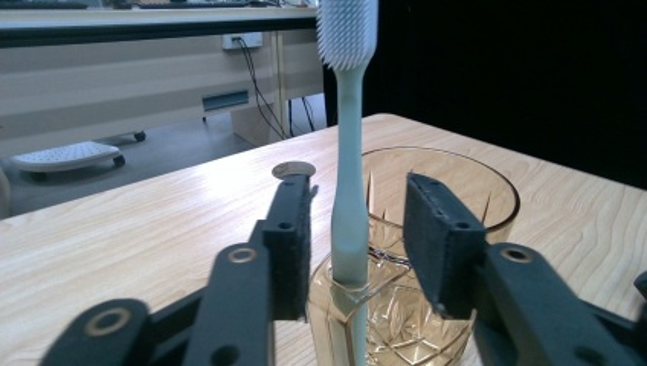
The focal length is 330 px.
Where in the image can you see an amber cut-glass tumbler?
(426,304)

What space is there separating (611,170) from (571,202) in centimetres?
77.1

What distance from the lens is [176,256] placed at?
0.254 metres

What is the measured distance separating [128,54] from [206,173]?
1.095m

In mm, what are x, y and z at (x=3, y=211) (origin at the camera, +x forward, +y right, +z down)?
(1349, -1311, 115)

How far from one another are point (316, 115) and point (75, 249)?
170.7cm

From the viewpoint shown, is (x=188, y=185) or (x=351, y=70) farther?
(x=188, y=185)

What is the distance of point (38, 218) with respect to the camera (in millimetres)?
299

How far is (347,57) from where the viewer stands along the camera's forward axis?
0.273ft

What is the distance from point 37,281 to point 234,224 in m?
0.140

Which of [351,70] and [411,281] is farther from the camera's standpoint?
[411,281]

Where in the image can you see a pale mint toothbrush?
[350, 189]

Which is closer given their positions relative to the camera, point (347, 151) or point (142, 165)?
point (347, 151)

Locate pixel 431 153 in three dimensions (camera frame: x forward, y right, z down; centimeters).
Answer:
(17.9, 5.8, -1.6)

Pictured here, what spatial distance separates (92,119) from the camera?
1212 millimetres

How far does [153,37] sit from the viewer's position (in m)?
0.957

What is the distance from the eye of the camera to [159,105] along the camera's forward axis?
1332 millimetres

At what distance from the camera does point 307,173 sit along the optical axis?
37.5cm

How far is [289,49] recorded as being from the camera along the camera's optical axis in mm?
1562
